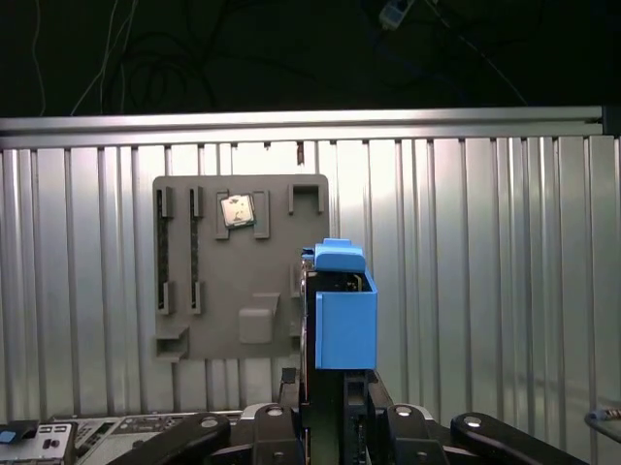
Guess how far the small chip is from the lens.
442 millimeters or so.
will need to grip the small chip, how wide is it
The small chip: about 33 millimeters.
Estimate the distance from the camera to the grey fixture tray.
It's about 454 millimeters away.
